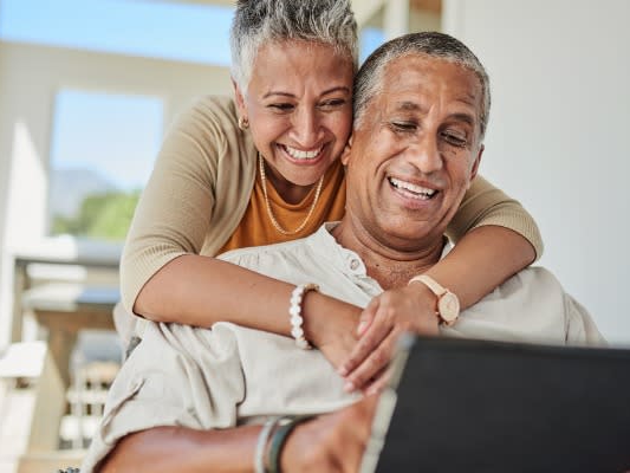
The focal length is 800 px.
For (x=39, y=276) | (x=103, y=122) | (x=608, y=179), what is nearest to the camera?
(x=608, y=179)

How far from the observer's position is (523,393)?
968mm

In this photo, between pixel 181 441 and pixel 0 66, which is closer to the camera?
pixel 181 441

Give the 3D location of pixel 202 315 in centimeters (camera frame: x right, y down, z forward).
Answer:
(-21, 14, 147)

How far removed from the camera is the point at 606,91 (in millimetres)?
2723

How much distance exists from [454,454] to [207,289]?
2.00 feet

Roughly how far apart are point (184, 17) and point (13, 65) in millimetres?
2246

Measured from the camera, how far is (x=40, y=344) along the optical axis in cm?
408

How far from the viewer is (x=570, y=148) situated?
3003mm

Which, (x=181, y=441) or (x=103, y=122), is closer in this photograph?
(x=181, y=441)

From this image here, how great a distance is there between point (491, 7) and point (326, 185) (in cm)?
237

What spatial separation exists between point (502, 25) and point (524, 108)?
57cm

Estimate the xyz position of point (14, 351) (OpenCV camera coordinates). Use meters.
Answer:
(-1.57, 0.60, 4.17)

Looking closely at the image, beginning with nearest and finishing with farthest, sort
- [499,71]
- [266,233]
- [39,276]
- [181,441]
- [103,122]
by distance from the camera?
[181,441] → [266,233] → [499,71] → [39,276] → [103,122]

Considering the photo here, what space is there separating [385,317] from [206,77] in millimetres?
9467

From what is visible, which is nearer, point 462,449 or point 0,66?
point 462,449

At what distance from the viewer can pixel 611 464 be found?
3.78ft

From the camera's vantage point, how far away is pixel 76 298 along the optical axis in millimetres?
4004

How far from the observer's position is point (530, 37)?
11.5 feet

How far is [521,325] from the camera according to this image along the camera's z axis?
1642 mm

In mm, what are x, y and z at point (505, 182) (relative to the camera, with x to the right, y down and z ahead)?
(887, -251, 3738)

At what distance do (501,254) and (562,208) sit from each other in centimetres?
149

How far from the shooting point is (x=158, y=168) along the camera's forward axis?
1.86 metres
